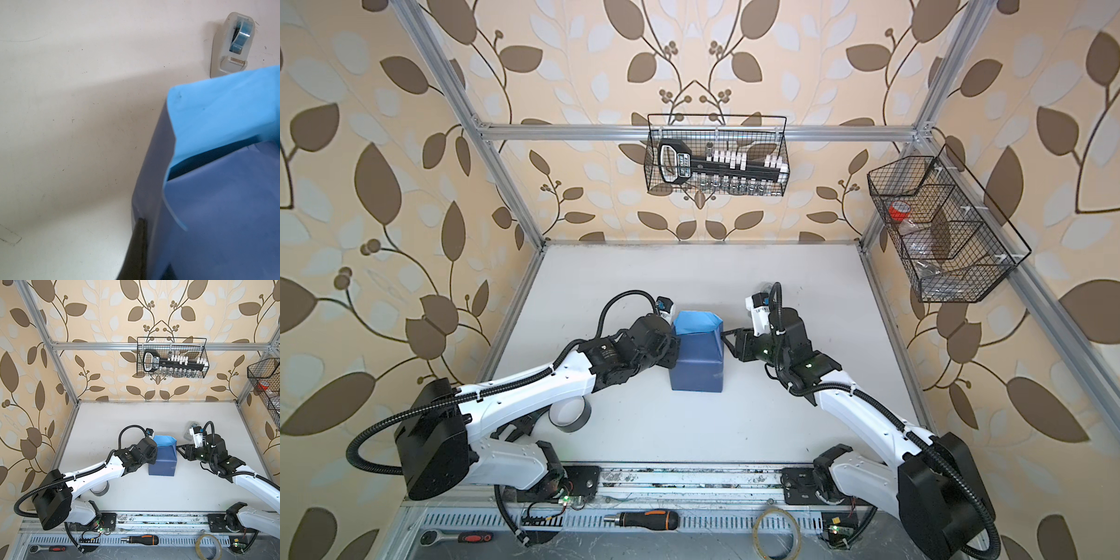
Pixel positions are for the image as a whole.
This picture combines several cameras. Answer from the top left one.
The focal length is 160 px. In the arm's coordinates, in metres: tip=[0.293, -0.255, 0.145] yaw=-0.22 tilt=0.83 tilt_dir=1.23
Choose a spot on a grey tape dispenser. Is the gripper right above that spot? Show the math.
Grey tape dispenser: at (232, 46)
Going straight down, the gripper lands at: (133, 214)
Gap right in the image: about 0.166 m
Gap up in the image: about 0.257 m
Image right, in the arm's axes = (cos(yaw), sin(yaw)) = (cos(-0.22), sin(-0.22)) = (0.976, -0.218)
Image up, in the arm's axes = (-sin(yaw), cos(yaw)) = (0.218, 0.976)
Move = gap right * image right + gap up * image up = 0.166 * (0.976, -0.218) + 0.257 * (0.218, 0.976) = (0.218, 0.215) m
Goal = tip + move = (0.293, -0.255) + (0.218, 0.215) = (0.511, -0.040) m
Distance to move = sqrt(0.218^2 + 0.215^2) = 0.306 m
Lined up (within 0.02 m)? 0.306 >= 0.02, so no
